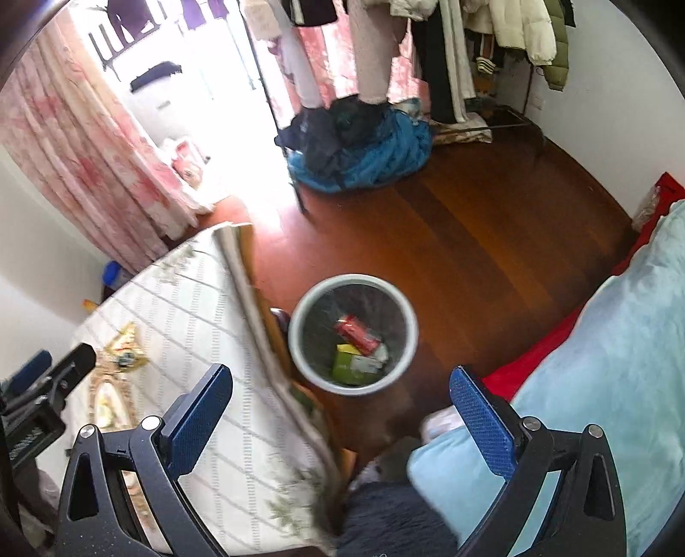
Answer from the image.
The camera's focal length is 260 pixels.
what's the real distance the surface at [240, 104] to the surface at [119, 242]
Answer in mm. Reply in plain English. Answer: The straight-line distance between the surface at [240, 104] and the surface at [119, 242] is 1777 mm.
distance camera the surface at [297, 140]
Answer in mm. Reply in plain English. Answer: The surface at [297, 140] appears at a camera distance of 918 mm.
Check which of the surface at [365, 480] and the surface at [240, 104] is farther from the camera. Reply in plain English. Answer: When the surface at [365, 480] and the surface at [240, 104] are compared by camera distance, the farther is the surface at [240, 104].
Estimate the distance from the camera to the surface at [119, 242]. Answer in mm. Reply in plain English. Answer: Looking through the camera, the surface at [119, 242] is about 820 mm away.
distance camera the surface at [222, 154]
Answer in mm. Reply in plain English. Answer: The surface at [222, 154] is at a depth of 1461 mm.
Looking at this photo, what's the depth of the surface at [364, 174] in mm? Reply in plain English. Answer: In camera coordinates, the surface at [364, 174] has a depth of 903 mm.
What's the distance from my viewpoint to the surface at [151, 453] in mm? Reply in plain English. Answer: The surface at [151, 453] appears at a camera distance of 49 mm.
